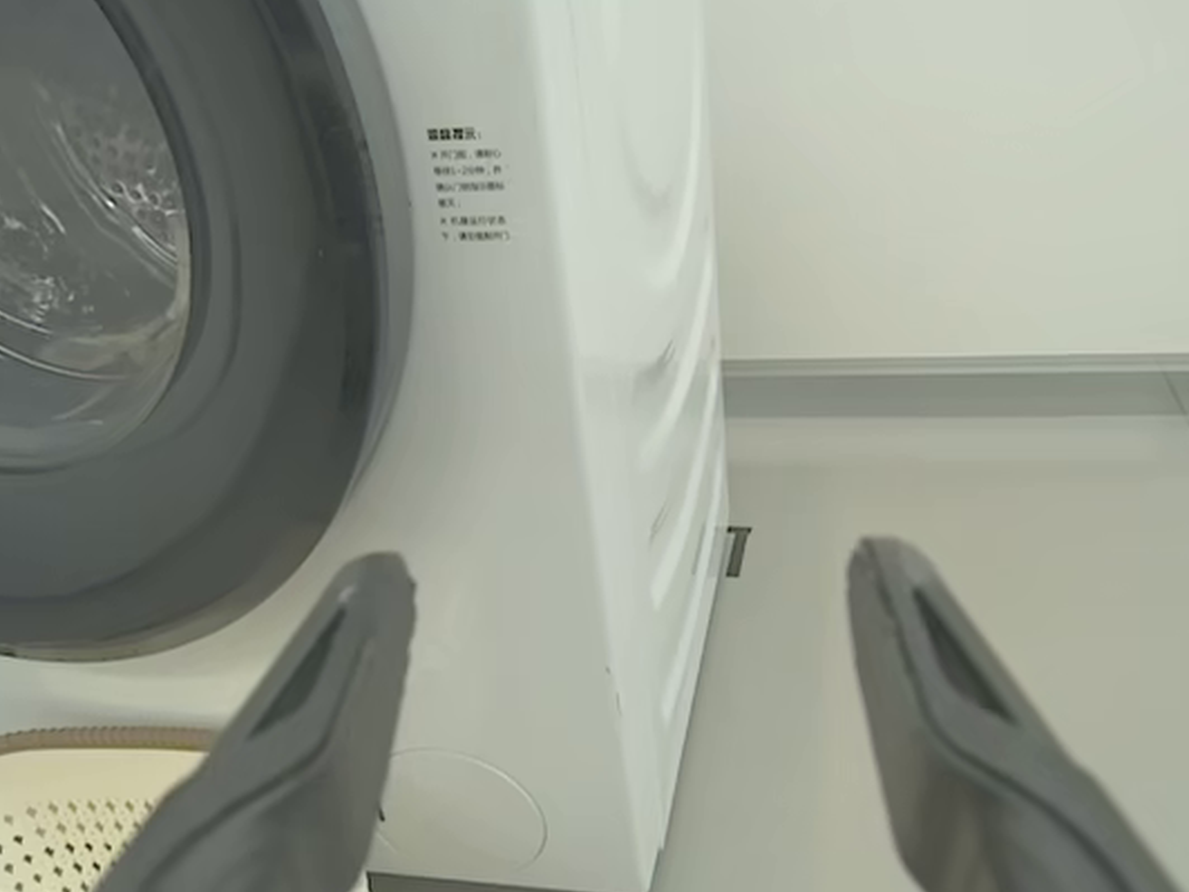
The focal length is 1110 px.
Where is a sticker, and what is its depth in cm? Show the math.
Position in the image: (465, 157)
Edge pixels: (465, 125), (470, 244)
Size in the image = sqrt((470 - 465)**2 + (244 - 125)**2) = 119 px
Actual size ~ 4.6 cm
Depth = focal length * actual size / size in the image = 1110 * 4.6 / 119 = 42.9 cm
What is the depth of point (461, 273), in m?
0.452
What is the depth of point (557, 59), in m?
0.418
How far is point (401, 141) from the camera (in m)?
0.430
